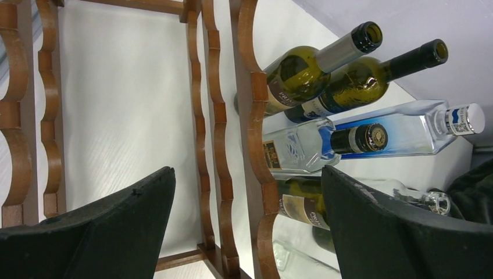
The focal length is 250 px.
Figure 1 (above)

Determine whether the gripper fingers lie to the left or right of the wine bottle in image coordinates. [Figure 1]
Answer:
left
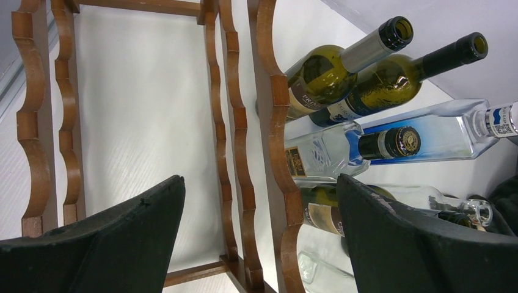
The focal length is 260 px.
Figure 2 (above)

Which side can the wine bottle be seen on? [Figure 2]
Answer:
right
